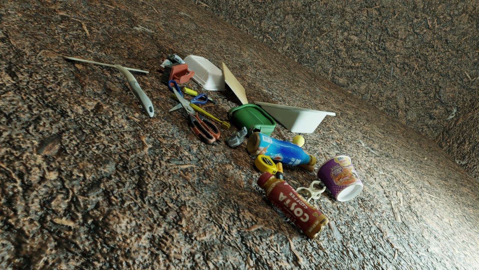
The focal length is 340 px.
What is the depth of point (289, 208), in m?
0.738
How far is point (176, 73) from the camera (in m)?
1.065
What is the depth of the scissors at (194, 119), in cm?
92.9
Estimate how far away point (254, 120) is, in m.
1.022
